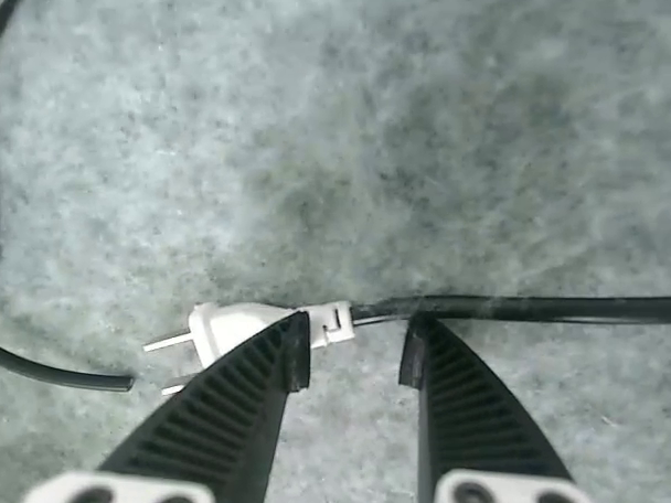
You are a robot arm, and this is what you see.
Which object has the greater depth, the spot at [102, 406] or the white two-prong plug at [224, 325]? The more distant is the spot at [102, 406].
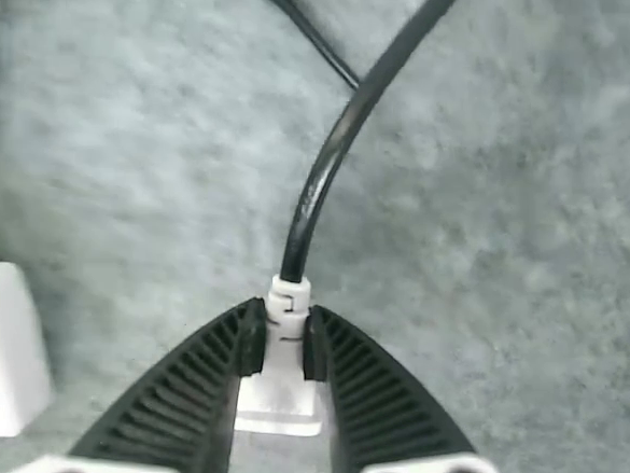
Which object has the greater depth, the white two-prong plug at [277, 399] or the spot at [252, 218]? The more distant is the spot at [252, 218].
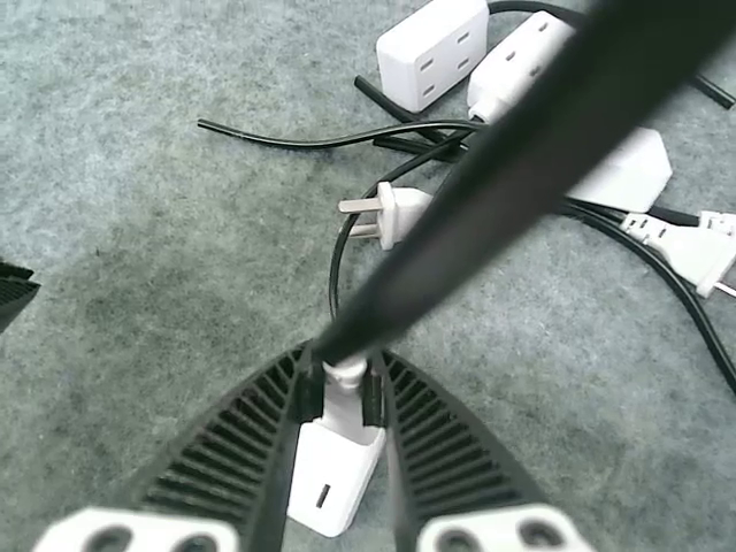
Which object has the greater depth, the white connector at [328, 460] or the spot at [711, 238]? The more distant is the spot at [711, 238].
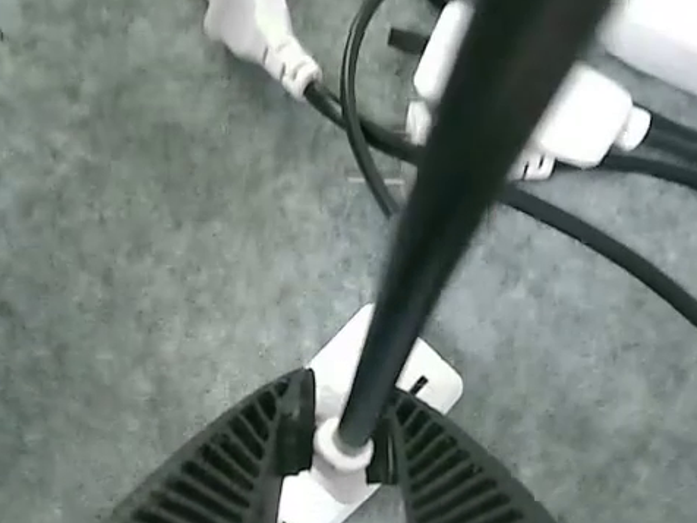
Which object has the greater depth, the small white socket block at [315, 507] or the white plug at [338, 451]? The more distant is the small white socket block.
